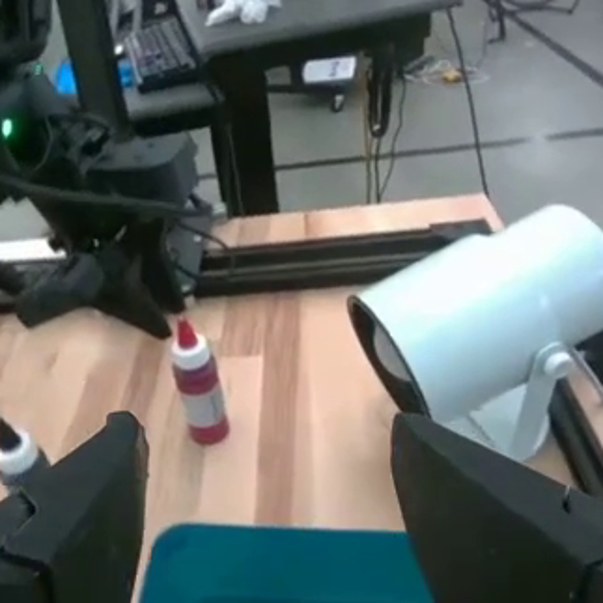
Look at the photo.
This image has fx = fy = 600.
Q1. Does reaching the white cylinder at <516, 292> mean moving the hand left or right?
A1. right

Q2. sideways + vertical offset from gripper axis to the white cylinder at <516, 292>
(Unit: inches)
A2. right by 7 in, down by 2 in

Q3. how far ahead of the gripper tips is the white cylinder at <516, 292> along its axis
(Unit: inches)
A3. around 10 in

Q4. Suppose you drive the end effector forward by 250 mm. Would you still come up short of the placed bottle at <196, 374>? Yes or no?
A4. yes

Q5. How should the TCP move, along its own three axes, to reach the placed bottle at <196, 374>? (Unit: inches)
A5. left by 1 in, down by 5 in, forward by 13 in

